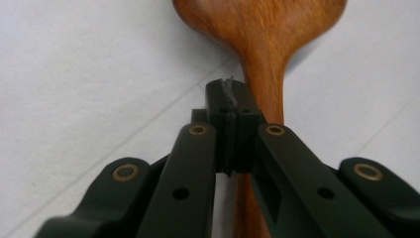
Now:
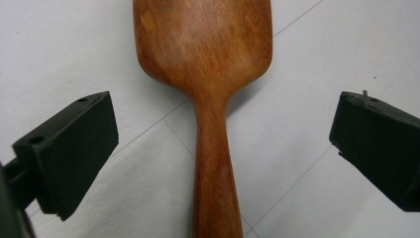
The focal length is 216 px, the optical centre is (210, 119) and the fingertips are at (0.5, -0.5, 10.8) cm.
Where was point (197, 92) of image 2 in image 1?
[252, 48]
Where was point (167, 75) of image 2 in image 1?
[214, 23]
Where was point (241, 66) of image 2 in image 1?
[311, 14]
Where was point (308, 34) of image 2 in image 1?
out of view
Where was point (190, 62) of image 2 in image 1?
[247, 5]
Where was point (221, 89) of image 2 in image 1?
[283, 45]
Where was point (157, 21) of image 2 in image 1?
out of view
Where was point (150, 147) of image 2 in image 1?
[182, 118]
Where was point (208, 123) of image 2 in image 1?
[264, 90]
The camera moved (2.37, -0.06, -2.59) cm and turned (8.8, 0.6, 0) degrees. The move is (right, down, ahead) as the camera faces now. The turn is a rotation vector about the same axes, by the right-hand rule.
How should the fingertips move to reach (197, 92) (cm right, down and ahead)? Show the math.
Match in image 1: (252, 48)
Lens distortion: small
Corrected for the turn = (252, 48) rotated by (-8.8, -0.6, 0) degrees = (248, 83)
Parallax in x = 248 - 197 = 51 px
Pixels from centre = 248 - 210 = 38 px
Depth = (focal length * move right - pixels from centre * move ahead) / parallax = (216 * 2.37 - 38 * (-2.59)) / 51 = (511.92 - (-98.42)) / 51 = 610.34 / 51 = 12.0 cm
Right of the camera = (x - centre x) * depth / focal length = (197 - 210) * 12.0 / 216 = -0.7 cm
Down from the camera = (y - centre y) * depth / focal length = (92 - 119) * 12.0 / 216 = -1.5 cm
From the fingertips = (right, down, depth) - fingertips = (-0.7, -1.5, 12.0) - (0.5, -0.5, 10.8) = (-1.2, -1.0, 1.2) cm
Would the fingertips close on that exact spot? maybe
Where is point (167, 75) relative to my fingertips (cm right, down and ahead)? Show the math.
Match in image 1: (214, 23)
Lens distortion: small
Corrected for the turn = (214, 23) rotated by (-8.8, -0.6, 0) degrees = (212, 60)
Parallax in x = 212 - 167 = 45 px
Pixels from centre = 212 - 210 = 2 px
Depth = (focal length * move right - pixels from centre * move ahead) / parallax = (216 * 2.37 - 2 * (-2.59)) / 45 = (511.92 - (-5.18)) / 45 = 517.1 / 45 = 11.5 cm
Right of the camera = (x - centre x) * depth / focal length = (167 - 210) * 11.5 / 216 = -2.3 cm
Down from the camera = (y - centre y) * depth / focal length = (75 - 119) * 11.5 / 216 = -2.3 cm
From the fingertips = (right, down, depth) - fingertips = (-2.3, -2.3, 11.5) - (0.5, -0.5, 10.8) = (-2.8, -1.8, 0.7) cm
Would the fingertips close on that exact spot? maybe
